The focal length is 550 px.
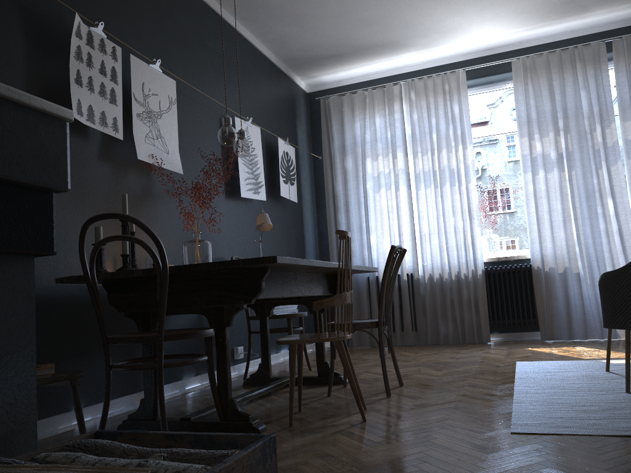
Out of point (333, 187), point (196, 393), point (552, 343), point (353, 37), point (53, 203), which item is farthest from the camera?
point (333, 187)

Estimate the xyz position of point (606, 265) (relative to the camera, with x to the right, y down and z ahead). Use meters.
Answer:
(2.66, 0.19, 4.99)

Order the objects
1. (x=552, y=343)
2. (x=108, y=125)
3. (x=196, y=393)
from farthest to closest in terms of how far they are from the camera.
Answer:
(x=552, y=343)
(x=196, y=393)
(x=108, y=125)

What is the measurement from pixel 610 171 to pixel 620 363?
7.22 ft

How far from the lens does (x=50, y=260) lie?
105 inches

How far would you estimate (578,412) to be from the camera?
227 centimetres

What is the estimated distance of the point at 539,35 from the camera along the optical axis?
543 centimetres

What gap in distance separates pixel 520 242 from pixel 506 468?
436cm

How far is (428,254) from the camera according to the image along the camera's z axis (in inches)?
221

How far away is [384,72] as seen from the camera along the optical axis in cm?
606

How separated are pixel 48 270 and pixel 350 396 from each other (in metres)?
1.69

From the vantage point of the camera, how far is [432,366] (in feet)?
13.1

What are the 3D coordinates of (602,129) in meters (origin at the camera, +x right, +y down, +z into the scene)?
(2.66, -1.08, 5.06)

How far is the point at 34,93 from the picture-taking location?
2.67 metres

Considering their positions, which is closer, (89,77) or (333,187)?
(89,77)

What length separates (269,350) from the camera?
365cm

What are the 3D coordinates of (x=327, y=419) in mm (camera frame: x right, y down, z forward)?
(55, 789, 2479)

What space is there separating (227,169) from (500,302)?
2.93m

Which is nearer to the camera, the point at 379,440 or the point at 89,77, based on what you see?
the point at 379,440

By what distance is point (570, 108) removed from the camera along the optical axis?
17.1ft

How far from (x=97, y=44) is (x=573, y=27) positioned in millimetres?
4492

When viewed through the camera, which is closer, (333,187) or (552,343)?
(552,343)

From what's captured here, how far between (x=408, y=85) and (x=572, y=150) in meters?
1.75
